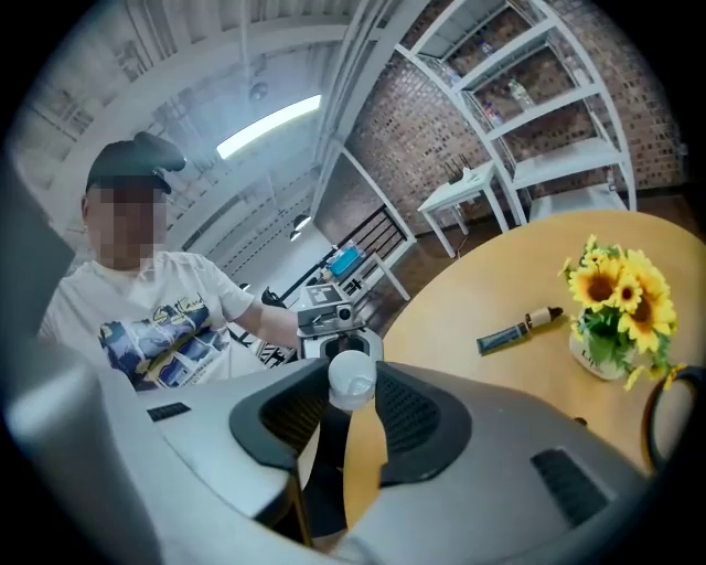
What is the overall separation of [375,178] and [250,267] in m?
3.91

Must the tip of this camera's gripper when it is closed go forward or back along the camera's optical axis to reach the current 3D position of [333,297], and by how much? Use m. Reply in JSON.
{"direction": "forward", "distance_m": 0.155}

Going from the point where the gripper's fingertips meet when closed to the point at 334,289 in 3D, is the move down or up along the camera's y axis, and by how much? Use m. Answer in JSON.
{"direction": "up", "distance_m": 0.030}

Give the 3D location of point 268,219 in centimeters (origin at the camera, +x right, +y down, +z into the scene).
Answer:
(-222.3, -158.2, 421.5)

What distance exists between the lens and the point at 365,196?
366.8 centimetres

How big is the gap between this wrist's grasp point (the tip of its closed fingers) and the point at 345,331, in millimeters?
127

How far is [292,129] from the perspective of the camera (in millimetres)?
2133

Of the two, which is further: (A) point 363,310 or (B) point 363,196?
(B) point 363,196

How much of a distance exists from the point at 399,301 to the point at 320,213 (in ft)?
14.30

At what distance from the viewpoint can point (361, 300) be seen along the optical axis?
9.607 feet

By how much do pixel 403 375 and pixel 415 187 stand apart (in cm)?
299.6

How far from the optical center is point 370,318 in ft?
7.44

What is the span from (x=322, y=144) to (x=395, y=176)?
4.956 ft

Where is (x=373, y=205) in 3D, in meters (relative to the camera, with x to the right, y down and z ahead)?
(0.568, -1.653, 3.711)

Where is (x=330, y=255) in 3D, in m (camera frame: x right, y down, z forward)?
(-0.317, -0.352, 2.787)

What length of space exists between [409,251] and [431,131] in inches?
80.49

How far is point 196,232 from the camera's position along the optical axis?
2.48 m

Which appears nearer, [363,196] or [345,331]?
[345,331]

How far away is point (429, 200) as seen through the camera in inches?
68.41

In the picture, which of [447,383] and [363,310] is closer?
[447,383]

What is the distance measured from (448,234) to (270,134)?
127.13 inches

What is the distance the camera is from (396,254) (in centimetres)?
325.3

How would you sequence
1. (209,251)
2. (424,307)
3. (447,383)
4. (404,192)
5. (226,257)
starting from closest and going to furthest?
(447,383) → (424,307) → (404,192) → (209,251) → (226,257)

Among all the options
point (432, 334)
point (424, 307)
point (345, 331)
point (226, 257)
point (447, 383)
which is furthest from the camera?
point (226, 257)

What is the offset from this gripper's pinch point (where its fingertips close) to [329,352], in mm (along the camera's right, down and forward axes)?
(-20, 52, 109)

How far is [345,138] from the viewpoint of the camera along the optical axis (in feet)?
8.51

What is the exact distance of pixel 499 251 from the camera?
0.45 m
